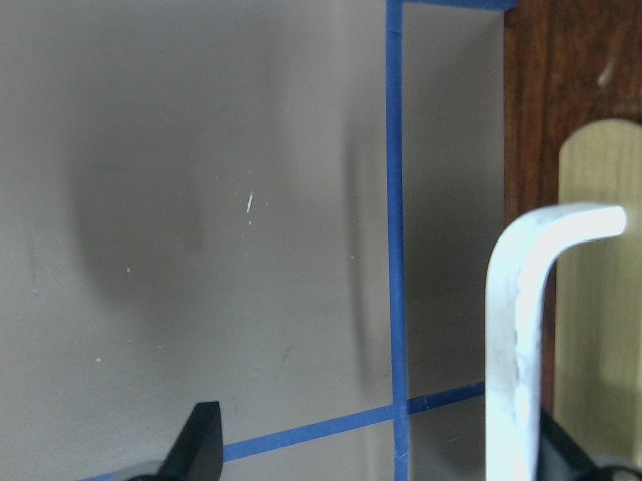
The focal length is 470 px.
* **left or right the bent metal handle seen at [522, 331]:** right
